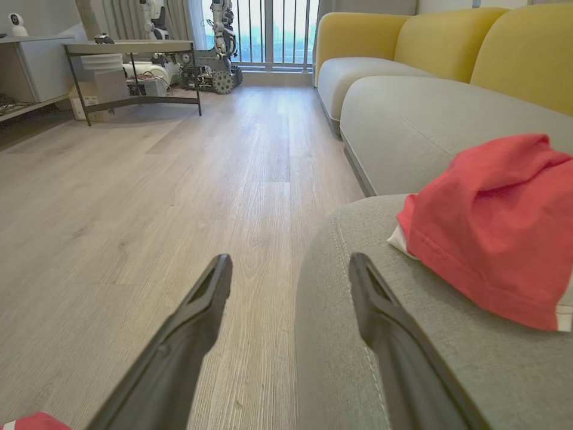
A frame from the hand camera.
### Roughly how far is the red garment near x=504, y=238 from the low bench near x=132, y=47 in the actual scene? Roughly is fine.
213 cm

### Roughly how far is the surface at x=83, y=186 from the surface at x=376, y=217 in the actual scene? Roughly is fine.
125 cm

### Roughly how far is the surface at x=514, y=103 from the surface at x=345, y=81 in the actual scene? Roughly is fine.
89 cm

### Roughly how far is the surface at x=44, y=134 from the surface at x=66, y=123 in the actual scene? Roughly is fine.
24 cm

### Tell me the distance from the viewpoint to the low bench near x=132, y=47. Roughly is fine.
174 cm

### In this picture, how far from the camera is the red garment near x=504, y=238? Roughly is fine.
18 cm

